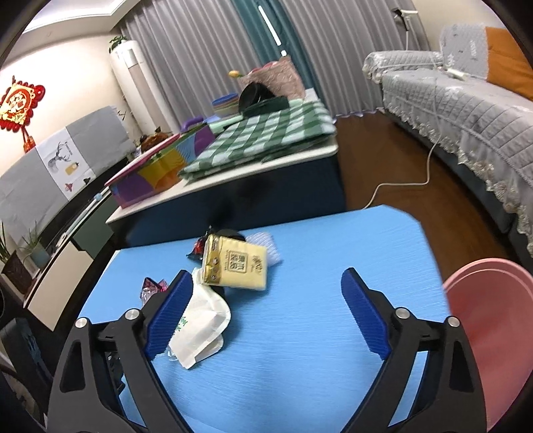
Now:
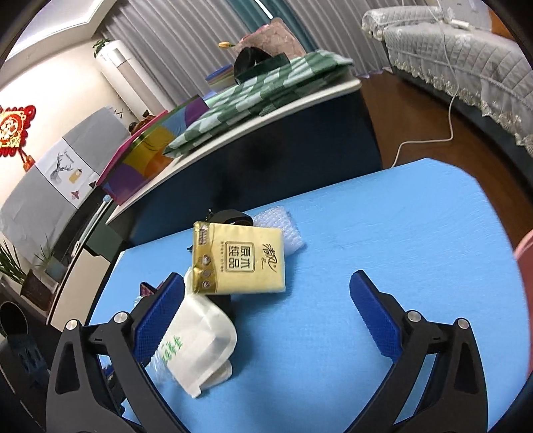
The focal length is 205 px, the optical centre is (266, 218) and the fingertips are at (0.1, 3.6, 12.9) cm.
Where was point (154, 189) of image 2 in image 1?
[162, 202]
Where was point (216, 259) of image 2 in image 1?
[222, 261]
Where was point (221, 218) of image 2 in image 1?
[225, 234]
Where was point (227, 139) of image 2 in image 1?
[233, 176]
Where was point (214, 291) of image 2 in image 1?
[217, 283]
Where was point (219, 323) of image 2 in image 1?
[220, 305]
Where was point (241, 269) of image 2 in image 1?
[238, 270]
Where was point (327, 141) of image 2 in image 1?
[306, 188]
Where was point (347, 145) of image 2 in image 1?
[320, 192]
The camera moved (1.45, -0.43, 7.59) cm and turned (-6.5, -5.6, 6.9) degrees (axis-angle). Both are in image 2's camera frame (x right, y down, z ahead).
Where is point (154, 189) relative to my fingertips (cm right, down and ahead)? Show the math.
Match in image 1: (162, 202)
Lens distortion: too large to triangulate
Depth by eye ≈ 27.9 cm
Right of the camera ≈ -17.2 cm
Down from the camera ≈ -4.5 cm
From the fingertips = (right, down, depth) − fingertips = (-17.2, -4.5, 27.9) − (0.1, 3.6, 12.9) = (-17.3, -8.1, 15.0) cm
Between the fingers? no
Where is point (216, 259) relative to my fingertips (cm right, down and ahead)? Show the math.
Match in image 1: (222, 261)
Lens distortion: small
Corrected for the turn = (222, 261) rotated by (6.5, 5.6, -6.9) degrees = (247, 240)
Parallax in x = 247 − 216 = 31 px
Pixels from centre = 247 − 266 = -19 px
Depth = (focal length × move right − pixels from centre × move ahead) ÷ parallax = (205 × 1.45 − (-19) × 7.59) ÷ 31 = (297.25 − (-144.21)) ÷ 31 = 441.46 ÷ 31 = 14.2 cm
Right of the camera = (x − centre x) × depth ÷ focal length = (216 − 266) × 14.2 ÷ 205 = -3.5 cm
Down from the camera = (y − centre y) × depth ÷ focal length = (259 − 218) × 14.2 ÷ 205 = 2.8 cm
From the fingertips = (right, down, depth) − fingertips = (-3.5, 2.8, 14.2) − (0.1, 3.6, 12.9) = (-3.6, -0.8, 1.3) cm
Between the fingers? maybe
